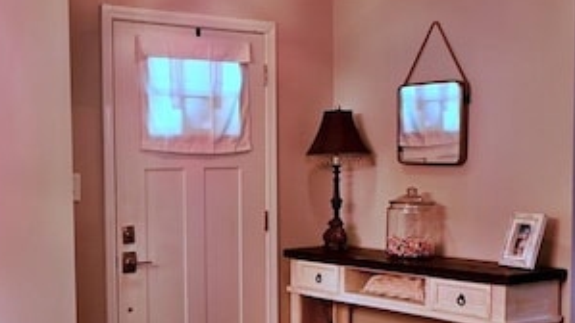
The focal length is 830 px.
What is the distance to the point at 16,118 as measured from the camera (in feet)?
10.5

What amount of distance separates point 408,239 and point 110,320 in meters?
1.47

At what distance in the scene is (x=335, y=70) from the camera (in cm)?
467

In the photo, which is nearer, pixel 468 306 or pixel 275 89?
pixel 468 306

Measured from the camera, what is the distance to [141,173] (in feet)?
12.9

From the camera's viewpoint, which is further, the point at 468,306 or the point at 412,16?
the point at 412,16

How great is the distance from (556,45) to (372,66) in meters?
1.06

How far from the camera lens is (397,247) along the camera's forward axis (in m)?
4.00

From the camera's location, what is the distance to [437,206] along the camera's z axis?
411 cm

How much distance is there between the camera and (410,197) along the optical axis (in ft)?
13.5

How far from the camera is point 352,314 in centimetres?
451

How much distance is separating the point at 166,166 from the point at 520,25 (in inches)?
68.4

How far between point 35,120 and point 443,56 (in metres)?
1.98

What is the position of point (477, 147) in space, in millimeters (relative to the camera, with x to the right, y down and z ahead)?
(877, -62, 3956)

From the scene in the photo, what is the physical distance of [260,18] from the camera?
14.3 feet

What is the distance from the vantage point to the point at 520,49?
380cm

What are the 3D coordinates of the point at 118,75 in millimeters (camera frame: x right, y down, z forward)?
(-796, -402, 3854)

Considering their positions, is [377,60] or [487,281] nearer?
[487,281]

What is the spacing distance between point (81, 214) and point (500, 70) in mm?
2012

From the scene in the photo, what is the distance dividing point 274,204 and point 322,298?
1.82 feet

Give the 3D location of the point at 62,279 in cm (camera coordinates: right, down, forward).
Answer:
(-93, 49, 331)
